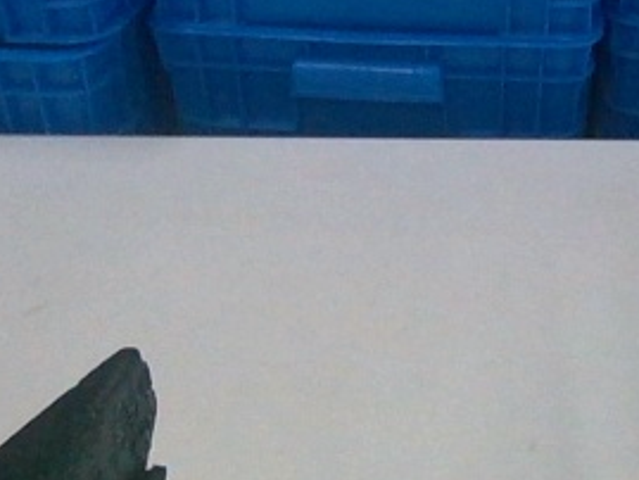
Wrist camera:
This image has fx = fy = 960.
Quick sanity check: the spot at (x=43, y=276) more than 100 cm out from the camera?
no
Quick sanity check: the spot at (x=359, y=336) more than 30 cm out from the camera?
yes
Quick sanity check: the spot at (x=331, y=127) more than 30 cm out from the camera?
yes
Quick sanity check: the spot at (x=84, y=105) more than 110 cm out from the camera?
no
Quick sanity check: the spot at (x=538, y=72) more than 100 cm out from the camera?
no
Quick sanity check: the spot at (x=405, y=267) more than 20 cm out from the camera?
yes
